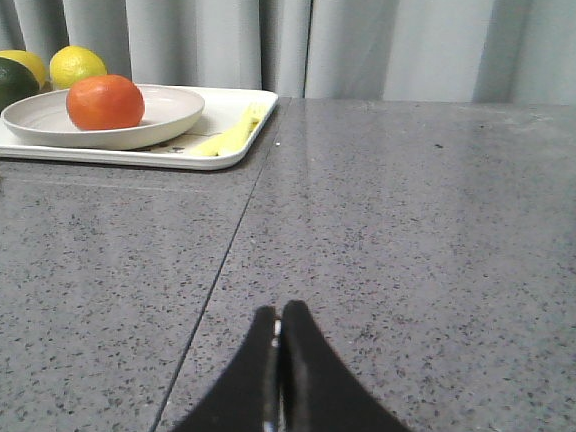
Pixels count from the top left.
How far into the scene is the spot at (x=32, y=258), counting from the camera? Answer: Roughly 29.9 cm
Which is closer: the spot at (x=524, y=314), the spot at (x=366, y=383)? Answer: The spot at (x=366, y=383)
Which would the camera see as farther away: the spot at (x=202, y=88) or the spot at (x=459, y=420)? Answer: The spot at (x=202, y=88)
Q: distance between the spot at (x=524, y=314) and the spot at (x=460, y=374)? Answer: Roughly 6.3 cm
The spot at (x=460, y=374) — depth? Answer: Roughly 22.2 cm
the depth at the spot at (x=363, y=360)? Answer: Roughly 22.8 cm
